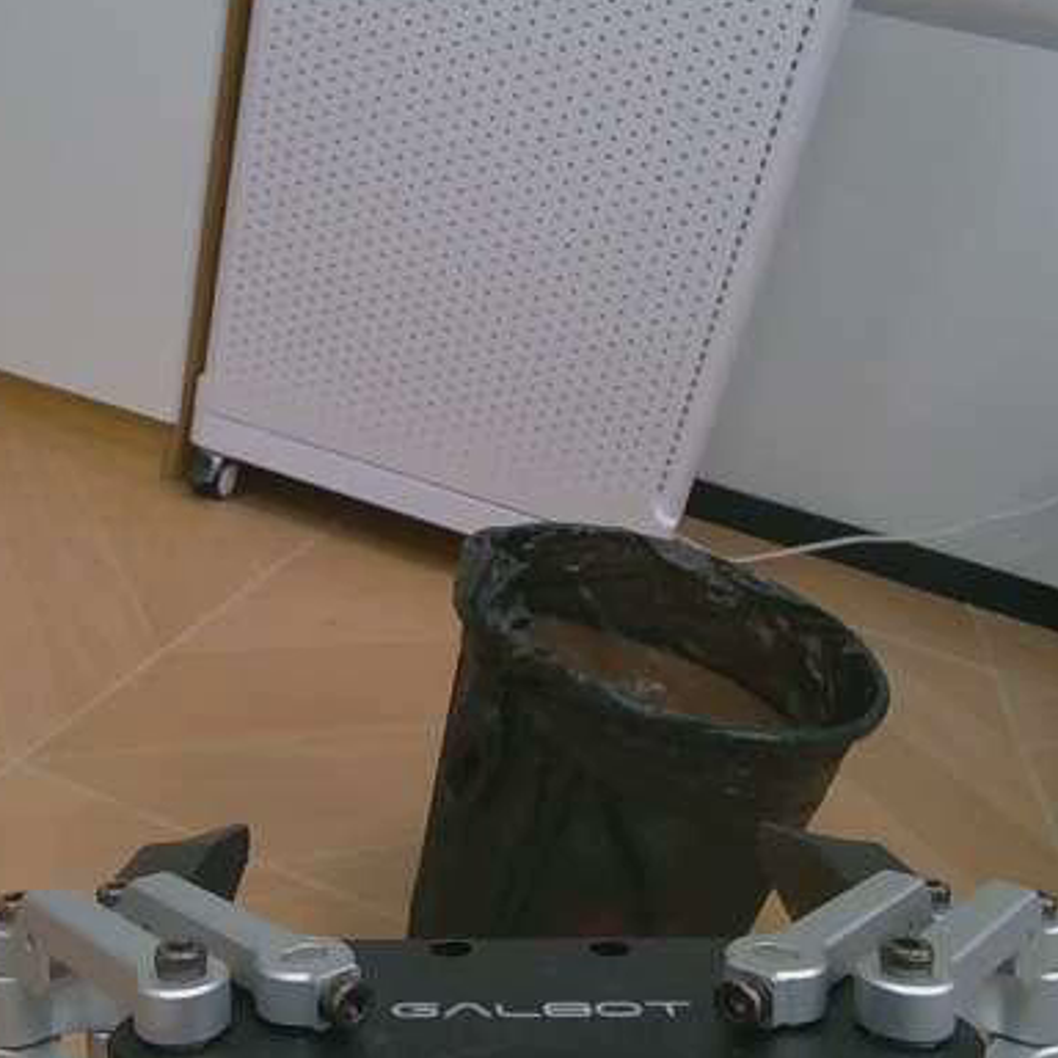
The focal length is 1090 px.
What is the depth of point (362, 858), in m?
0.759
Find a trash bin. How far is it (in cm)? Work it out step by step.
Pixel: (646, 748)
Endpoints: (450, 723), (829, 776)
Size in pixels = √((829 - 450)² + (776 - 723)²) = 383 px
True size ≈ 18.8 cm
Distance from the camera = focal length · true size / size in pixels = 1090 · 18.8 / 383 = 53.5 cm
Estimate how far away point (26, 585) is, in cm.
99.9
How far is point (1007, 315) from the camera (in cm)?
140.6
